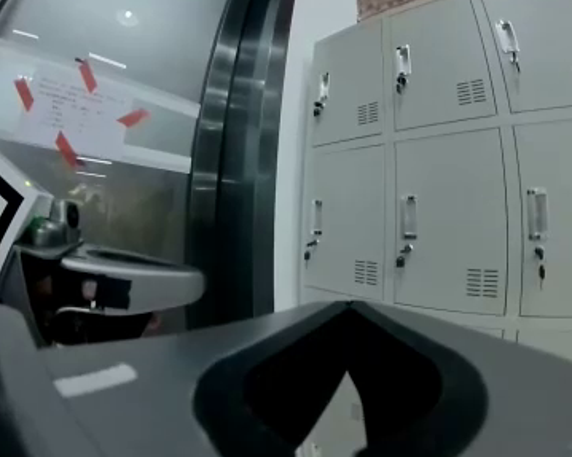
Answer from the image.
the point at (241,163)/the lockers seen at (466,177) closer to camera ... The lockers seen at (466,177).
